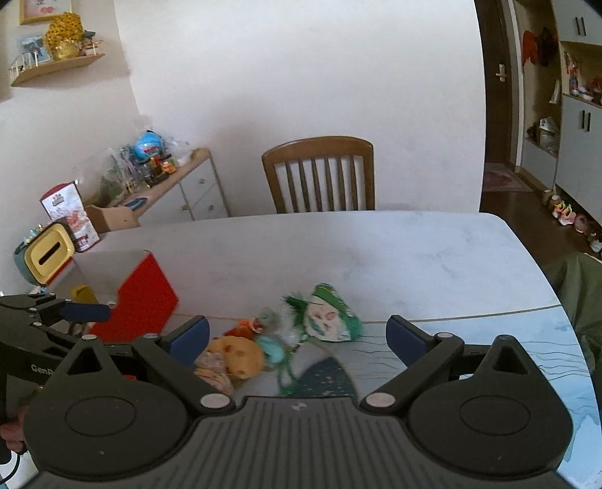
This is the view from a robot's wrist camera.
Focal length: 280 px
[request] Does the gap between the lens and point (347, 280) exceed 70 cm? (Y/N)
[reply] N
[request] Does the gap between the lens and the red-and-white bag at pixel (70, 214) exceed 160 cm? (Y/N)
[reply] N
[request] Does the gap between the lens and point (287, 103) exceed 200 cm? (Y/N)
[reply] N
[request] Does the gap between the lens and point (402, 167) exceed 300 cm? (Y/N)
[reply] N
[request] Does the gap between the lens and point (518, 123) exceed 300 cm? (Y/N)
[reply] N
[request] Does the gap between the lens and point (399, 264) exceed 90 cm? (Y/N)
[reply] N
